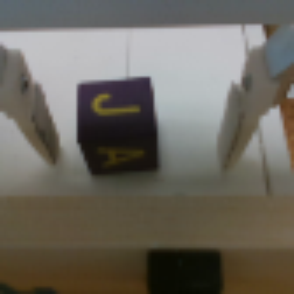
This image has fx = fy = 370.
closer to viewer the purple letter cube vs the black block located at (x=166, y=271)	The black block
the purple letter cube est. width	3.5 centimeters
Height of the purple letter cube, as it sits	3.5 centimeters
